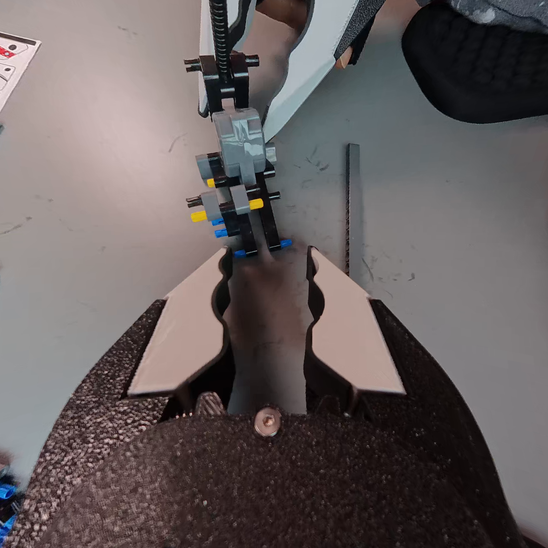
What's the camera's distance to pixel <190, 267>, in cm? 15.2 cm
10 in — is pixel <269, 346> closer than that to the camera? Yes
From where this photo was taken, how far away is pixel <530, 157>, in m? 0.196 m
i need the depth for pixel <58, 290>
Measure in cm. 14.1 cm
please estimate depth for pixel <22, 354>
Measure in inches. 5.2 in
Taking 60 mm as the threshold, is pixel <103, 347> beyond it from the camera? Yes
